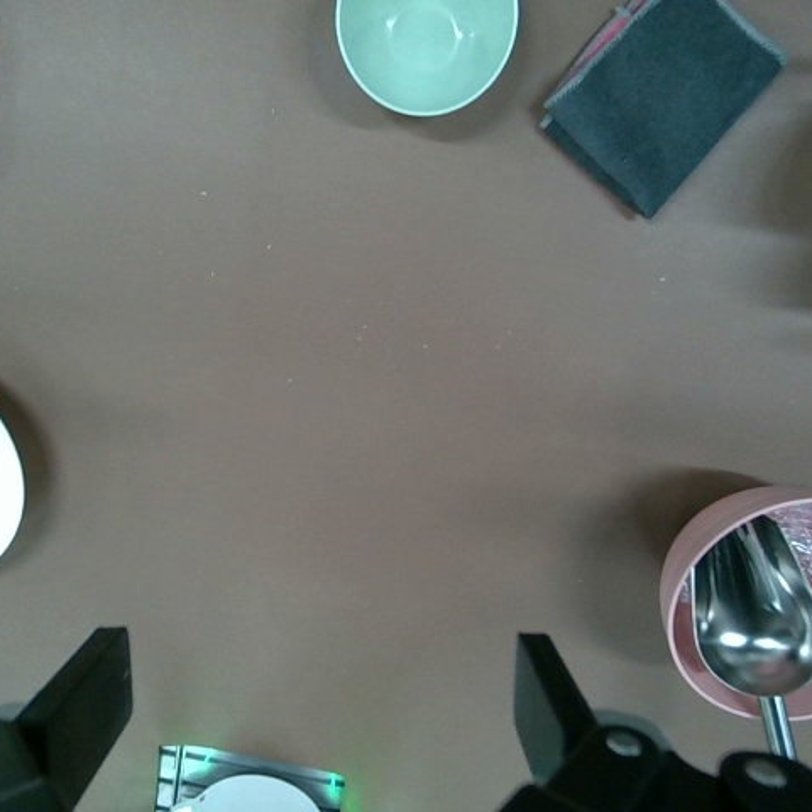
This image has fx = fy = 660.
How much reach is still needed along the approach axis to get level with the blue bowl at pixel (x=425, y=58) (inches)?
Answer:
It's 13.7 in.
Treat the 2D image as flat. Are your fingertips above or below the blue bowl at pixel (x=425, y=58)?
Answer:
The fingertips appear below the blue bowl at pixel (x=425, y=58) in the 2D image.
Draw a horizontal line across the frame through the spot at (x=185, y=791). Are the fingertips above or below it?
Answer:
The fingertips appear above the spot at (x=185, y=791) in the frame.
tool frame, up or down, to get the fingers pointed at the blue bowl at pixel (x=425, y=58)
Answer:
You'd move up.
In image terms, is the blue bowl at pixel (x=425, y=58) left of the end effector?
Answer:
nope
